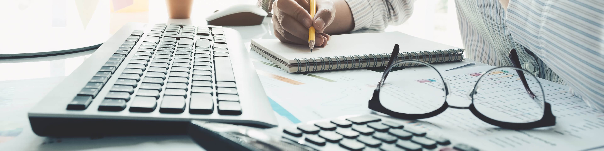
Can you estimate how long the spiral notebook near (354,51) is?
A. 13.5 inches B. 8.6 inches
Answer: B
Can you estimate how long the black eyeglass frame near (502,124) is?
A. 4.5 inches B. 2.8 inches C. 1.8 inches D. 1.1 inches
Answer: A
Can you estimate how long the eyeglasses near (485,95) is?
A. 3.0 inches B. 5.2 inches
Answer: B
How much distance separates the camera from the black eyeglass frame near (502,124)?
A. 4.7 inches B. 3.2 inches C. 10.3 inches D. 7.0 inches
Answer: C
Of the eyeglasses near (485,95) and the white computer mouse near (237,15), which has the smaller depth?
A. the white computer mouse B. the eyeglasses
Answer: B
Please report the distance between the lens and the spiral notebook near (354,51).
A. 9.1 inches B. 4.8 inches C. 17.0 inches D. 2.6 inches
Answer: C
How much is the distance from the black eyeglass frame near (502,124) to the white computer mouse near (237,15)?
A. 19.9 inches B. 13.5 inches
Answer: A
